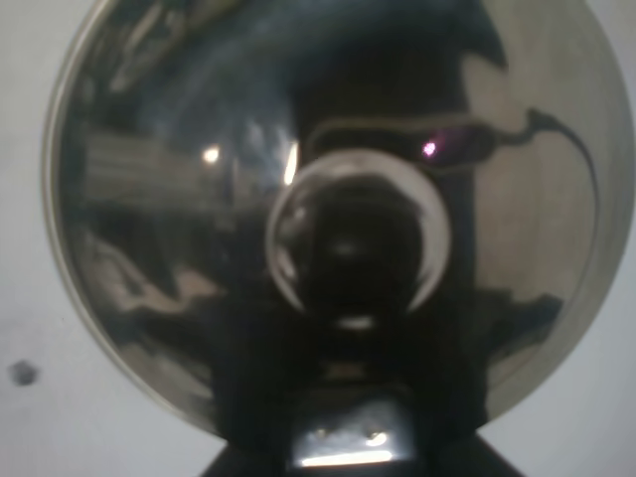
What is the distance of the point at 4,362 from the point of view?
0.208m

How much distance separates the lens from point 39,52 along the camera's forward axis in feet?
0.600

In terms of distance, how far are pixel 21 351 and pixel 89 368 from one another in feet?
0.080

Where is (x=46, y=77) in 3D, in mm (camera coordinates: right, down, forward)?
(-83, -50, 186)

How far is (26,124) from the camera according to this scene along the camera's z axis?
18.8 cm

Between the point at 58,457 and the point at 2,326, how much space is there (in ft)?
0.195

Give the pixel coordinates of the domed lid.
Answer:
(198, 198)

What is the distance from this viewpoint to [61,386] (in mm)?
221

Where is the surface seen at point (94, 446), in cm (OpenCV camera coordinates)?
(-8.7, 7.9, 23.6)

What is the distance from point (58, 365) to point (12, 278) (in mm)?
37

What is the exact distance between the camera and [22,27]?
0.179m

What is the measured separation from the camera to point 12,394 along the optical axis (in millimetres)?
214

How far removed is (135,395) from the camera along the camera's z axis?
23.7cm

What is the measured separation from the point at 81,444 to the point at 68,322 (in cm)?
5.2

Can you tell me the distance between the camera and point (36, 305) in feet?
0.680
